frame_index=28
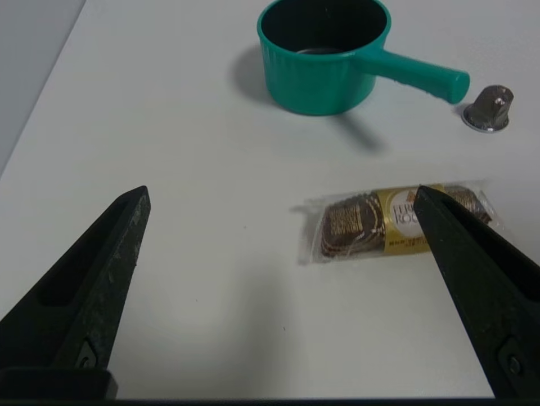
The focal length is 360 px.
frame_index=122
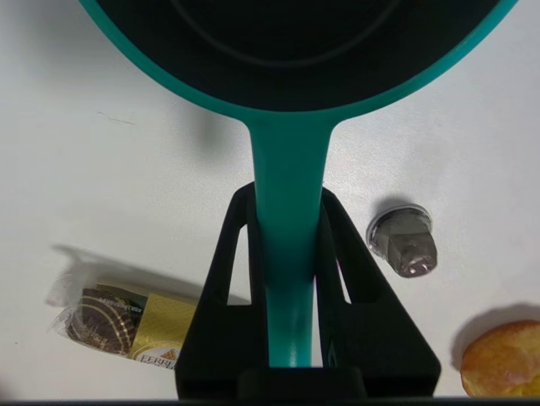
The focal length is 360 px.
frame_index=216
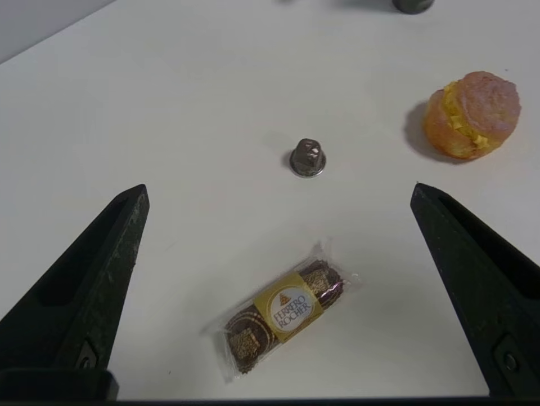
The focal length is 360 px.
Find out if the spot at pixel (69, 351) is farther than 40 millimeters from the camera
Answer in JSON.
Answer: {"answer": true}
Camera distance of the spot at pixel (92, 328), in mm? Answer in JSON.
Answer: {"answer_mm": 76}
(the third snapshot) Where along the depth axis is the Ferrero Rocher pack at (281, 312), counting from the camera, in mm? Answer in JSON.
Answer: {"answer_mm": 277}
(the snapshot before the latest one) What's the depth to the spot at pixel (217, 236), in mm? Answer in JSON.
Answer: {"answer_mm": 198}
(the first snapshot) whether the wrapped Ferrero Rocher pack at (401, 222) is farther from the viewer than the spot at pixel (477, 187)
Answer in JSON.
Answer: {"answer": false}
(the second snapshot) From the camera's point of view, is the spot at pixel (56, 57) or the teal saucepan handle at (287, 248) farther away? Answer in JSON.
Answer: {"answer": "spot at pixel (56, 57)"}
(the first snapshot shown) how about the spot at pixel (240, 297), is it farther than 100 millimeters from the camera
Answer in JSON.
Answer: {"answer": true}
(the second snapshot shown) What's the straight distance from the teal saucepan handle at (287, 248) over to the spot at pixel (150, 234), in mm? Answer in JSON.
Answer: {"answer_mm": 111}
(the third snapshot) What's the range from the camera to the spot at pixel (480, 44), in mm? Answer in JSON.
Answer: {"answer_mm": 399}
